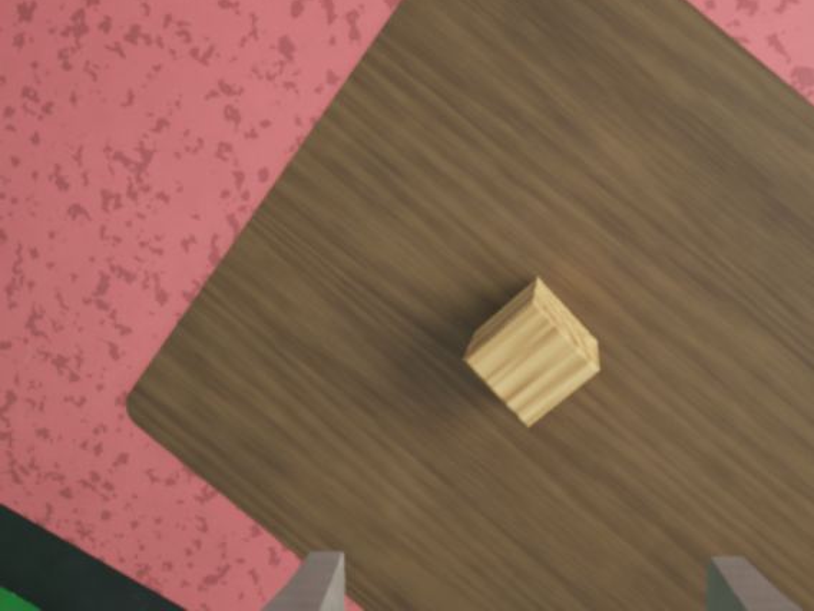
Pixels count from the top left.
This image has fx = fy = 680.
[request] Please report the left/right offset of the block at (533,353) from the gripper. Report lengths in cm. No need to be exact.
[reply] Right: 1 centimeter
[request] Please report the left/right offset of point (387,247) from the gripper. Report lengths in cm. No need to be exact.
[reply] Left: 5 centimeters
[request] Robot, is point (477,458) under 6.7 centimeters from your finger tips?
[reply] No
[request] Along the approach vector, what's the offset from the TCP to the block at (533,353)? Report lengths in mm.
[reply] 114 millimeters
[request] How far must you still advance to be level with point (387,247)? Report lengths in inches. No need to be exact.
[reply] 6 inches
